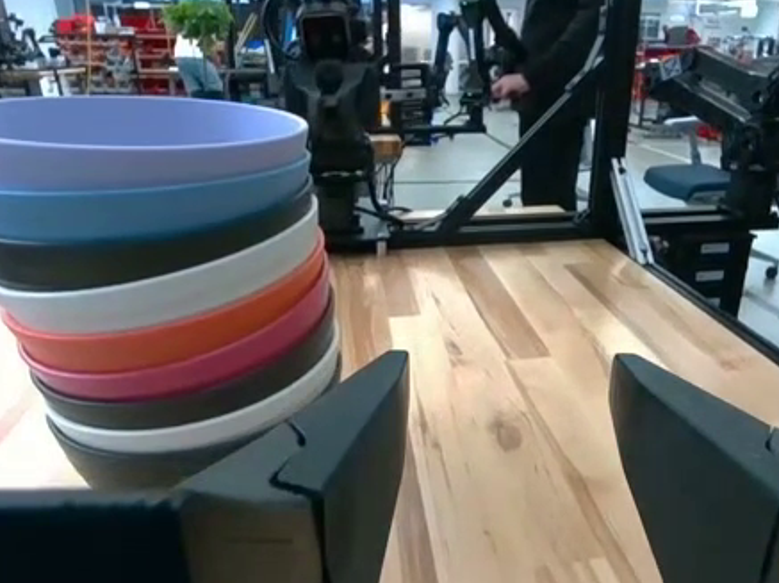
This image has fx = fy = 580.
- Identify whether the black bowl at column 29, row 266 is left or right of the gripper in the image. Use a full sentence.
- Horizontally, the black bowl at column 29, row 266 is offset from the gripper to the left.
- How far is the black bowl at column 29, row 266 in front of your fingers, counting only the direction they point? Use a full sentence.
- Ignoring sideways offset, the black bowl at column 29, row 266 is ahead of the fingertips along the tool axis by 10.3 cm.
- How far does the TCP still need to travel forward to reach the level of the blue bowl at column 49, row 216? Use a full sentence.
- Moving straight along its axis, the tool tip reaches the level of the blue bowl at column 49, row 216 after 10.2 cm.
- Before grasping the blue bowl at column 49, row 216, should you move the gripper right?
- No.
